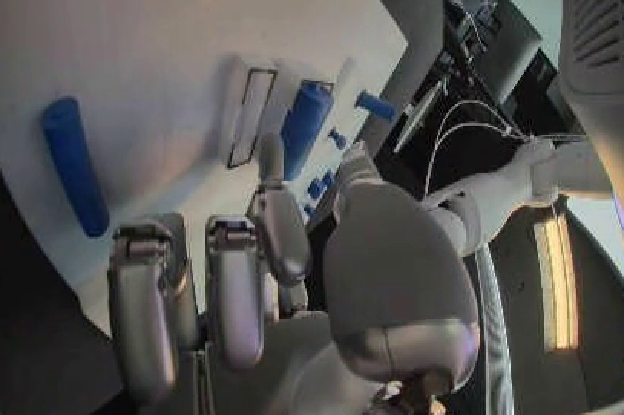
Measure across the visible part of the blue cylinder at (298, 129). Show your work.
Actual size ≈ 2.2 cm
Opposite edges: (284, 123), (315, 137)
Size in the image = √((315 - 284)² + (137 - 123)²) = 34 px
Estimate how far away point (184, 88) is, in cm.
8.1
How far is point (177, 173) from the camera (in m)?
0.107
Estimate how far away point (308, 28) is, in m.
0.117
